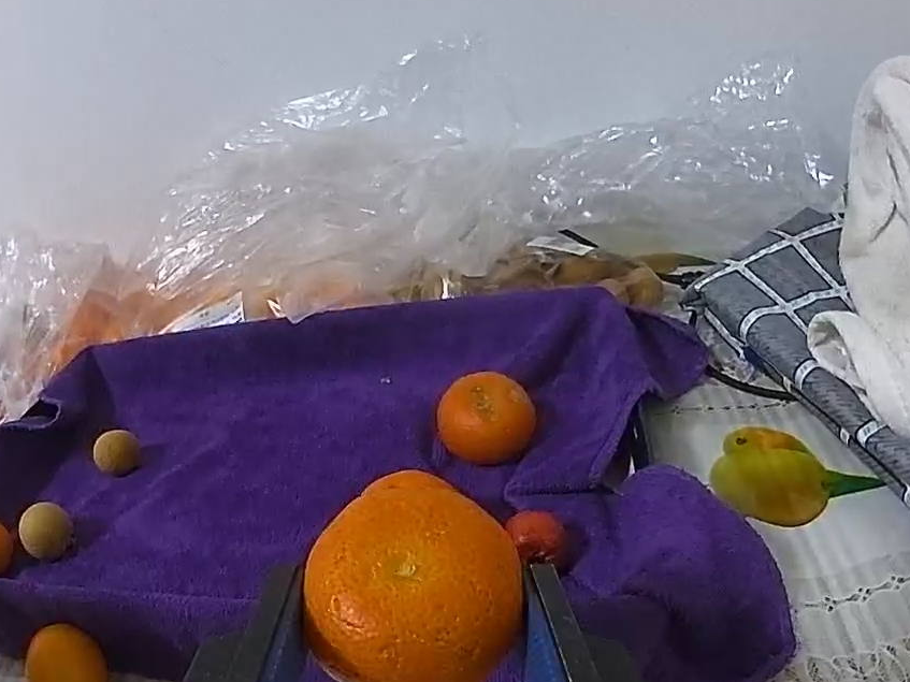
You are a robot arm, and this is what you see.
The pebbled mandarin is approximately 38 mm in width.
